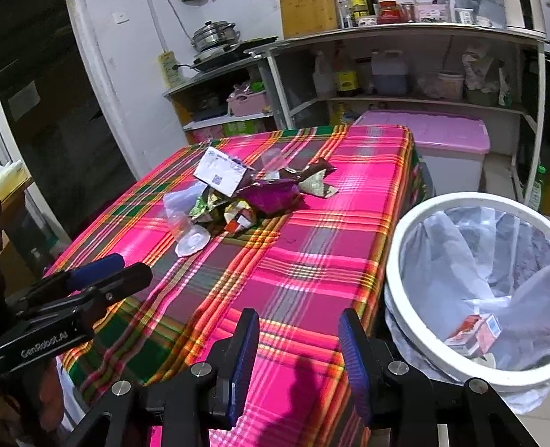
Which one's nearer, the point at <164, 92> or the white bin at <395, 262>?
The white bin at <395, 262>
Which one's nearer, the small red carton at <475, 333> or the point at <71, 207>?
The small red carton at <475, 333>
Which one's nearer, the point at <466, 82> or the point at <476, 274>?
The point at <476, 274>
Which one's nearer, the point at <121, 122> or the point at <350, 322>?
The point at <350, 322>
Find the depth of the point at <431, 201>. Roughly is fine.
28 centimeters
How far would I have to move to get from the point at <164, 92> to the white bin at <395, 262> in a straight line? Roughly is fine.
159 centimeters
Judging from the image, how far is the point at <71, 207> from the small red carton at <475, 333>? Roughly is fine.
334 centimeters
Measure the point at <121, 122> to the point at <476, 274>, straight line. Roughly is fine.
160 centimeters
